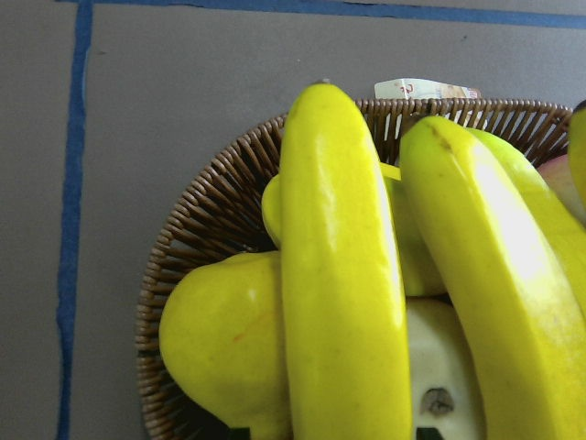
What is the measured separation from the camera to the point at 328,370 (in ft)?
0.41

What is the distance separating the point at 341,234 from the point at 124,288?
15.2 cm

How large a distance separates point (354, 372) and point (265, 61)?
20.3cm

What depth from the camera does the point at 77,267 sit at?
0.757ft

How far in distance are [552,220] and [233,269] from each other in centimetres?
13.3

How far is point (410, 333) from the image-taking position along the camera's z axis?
16.8cm

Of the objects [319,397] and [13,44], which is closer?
[319,397]

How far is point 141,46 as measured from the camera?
0.26m

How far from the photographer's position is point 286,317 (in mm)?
138

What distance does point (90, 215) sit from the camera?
236 mm

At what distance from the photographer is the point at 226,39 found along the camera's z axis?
0.26 meters

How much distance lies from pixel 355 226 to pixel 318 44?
0.589ft

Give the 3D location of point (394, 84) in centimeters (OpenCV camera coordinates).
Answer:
(6.4, -8.5, 26.9)

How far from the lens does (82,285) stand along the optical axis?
0.23m

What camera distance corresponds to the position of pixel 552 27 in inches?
11.59

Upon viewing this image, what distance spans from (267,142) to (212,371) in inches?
4.42

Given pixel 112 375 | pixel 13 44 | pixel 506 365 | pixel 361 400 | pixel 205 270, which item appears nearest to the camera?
pixel 361 400

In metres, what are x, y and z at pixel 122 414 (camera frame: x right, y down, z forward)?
(-0.090, 0.103, 0.222)

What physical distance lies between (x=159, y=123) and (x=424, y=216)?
16.5cm

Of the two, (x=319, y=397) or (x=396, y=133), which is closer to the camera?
(x=319, y=397)

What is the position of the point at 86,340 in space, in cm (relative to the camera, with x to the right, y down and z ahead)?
(-11.1, 6.5, 22.6)

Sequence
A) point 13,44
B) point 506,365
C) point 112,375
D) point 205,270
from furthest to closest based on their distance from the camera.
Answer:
1. point 13,44
2. point 112,375
3. point 205,270
4. point 506,365

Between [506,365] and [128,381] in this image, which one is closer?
[506,365]
